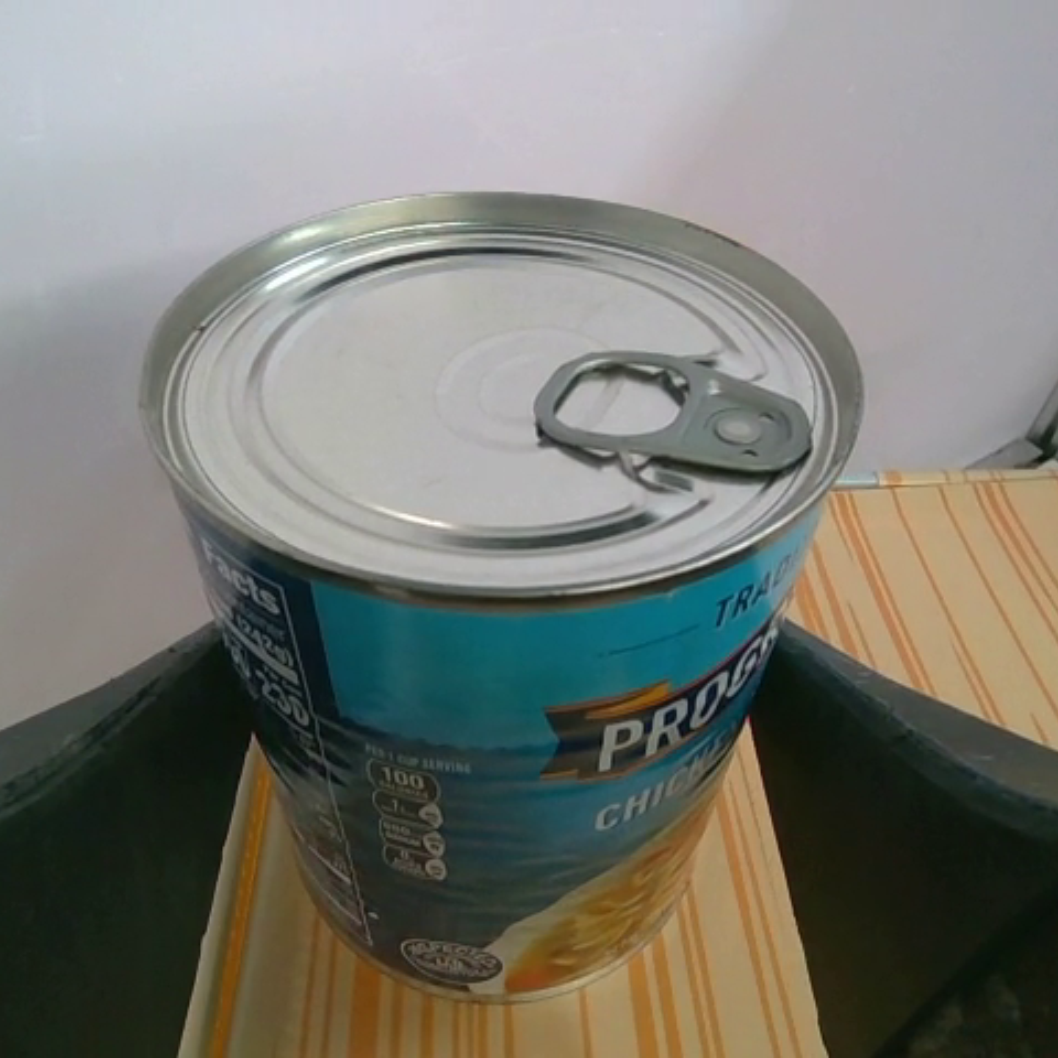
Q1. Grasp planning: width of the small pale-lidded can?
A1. 7.3 cm

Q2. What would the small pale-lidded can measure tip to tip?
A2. 11.8 cm

